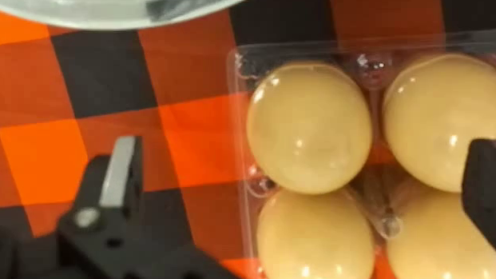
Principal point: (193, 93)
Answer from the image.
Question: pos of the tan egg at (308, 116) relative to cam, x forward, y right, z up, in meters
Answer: 0.194, 0.039, -0.008

